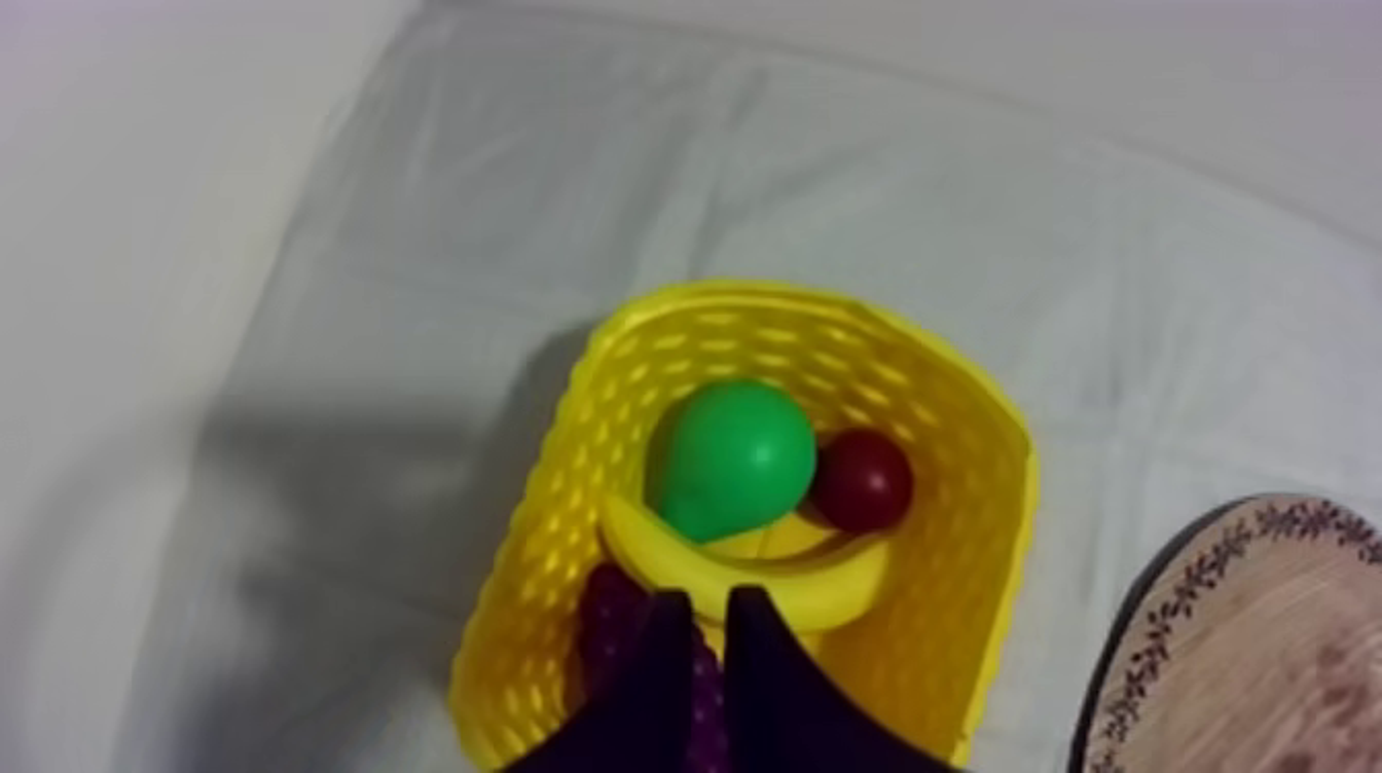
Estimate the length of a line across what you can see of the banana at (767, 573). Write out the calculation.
True span: about 12.7 cm
Edge pixels: (612, 551), (880, 590)
Apparent span = sqrt((880 - 612)^2 + (590 - 551)^2) = 271 px
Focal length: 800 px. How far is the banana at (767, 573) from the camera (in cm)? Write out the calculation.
Depth = focal length * true span / apparent span = 800 * 12.7 / 271 = 37.5 cm
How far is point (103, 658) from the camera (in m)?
0.345
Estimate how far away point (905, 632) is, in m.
0.352
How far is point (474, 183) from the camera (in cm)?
46.9
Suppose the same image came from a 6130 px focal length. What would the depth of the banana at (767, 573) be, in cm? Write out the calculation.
Depth = focal length * true span / apparent span = 6130 * 12.7 / 271 = 287.3 cm
